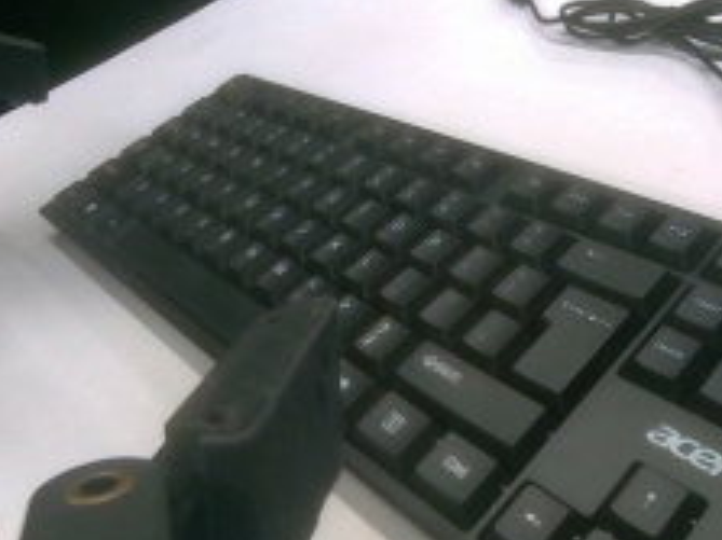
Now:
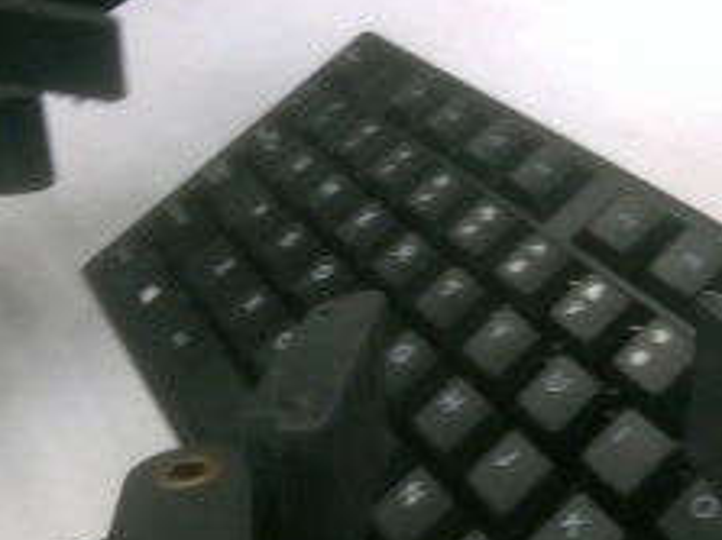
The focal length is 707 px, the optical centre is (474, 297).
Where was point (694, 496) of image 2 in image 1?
[394, 222]
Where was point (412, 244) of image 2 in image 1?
[262, 158]
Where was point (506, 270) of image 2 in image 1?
[313, 159]
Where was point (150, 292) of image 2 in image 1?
[93, 206]
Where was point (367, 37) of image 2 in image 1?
[242, 76]
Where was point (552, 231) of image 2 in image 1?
[341, 144]
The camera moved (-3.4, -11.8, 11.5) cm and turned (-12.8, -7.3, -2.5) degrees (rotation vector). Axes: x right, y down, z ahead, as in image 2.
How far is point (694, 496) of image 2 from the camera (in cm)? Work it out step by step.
Match in image 1: (394, 222)
Lens distortion: small
Without the rotation = (394, 222) rotated by (12.8, 7.3, 2.5) degrees = (490, 55)
Shift in y = 55 - 496 = -441 px
Pixels from centre = 55 - 297 = -242 px
Depth = (focal length * move down - pixels from centre * move ahead) / shift = (707 * (-11.8) - (-242) * 11.5) / (-441) = (-8342.6 - (-2783)) / (-441) = -5559.6 / (-441) = 12.6 cm
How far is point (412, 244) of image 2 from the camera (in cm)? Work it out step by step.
Match in image 1: (262, 158)
Lens distortion: small
Without the rotation = (262, 158) rotated by (12.8, 7.3, 2.5) degrees = (356, -18)
Shift in y = -18 - 244 = -262 px
Pixels from centre = -18 - 297 = -315 px
Depth = (focal length * move down - pixels from centre * move ahead) / shift = (707 * (-11.8) - (-315) * 11.5) / (-262) = (-8342.6 - (-3622.5)) / (-262) = -4720.1 / (-262) = 18.0 cm
